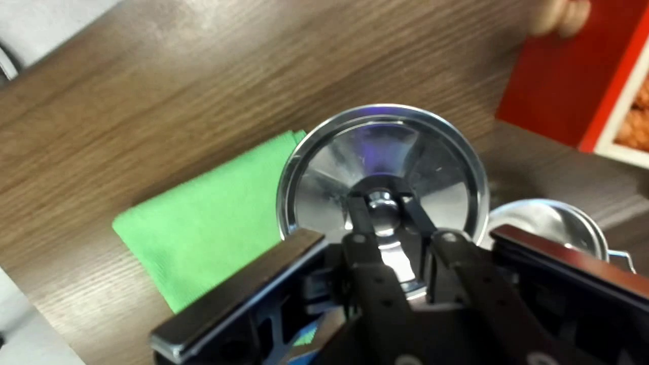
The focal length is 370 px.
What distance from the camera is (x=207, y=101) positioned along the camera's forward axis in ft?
0.825

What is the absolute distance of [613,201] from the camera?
0.263m

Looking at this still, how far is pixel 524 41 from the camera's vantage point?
230 mm

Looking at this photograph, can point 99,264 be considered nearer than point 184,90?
No

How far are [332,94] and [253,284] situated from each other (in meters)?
0.173

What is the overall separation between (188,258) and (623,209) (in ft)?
1.040

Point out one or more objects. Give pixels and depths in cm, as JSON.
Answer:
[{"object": "lid", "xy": [377, 152], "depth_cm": 17.8}, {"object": "uncovered pot", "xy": [547, 223], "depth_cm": 24.5}, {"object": "cloth", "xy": [213, 218], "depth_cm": 26.6}]

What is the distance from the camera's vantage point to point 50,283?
1.003 feet

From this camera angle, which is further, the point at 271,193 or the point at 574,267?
the point at 271,193

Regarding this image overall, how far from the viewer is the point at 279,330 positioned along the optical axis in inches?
4.21

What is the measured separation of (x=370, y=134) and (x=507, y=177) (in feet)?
0.449

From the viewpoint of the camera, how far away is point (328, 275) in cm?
11.8

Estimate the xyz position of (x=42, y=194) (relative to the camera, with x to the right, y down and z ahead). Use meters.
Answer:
(-0.211, 0.008, 0.279)

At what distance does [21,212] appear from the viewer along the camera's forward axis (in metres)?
0.284

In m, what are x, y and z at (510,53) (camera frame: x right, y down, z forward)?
(0.116, -0.082, 0.234)

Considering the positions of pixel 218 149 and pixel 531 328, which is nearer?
pixel 531 328

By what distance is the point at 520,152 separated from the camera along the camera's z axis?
0.255 m

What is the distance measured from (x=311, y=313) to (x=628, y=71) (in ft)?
0.520
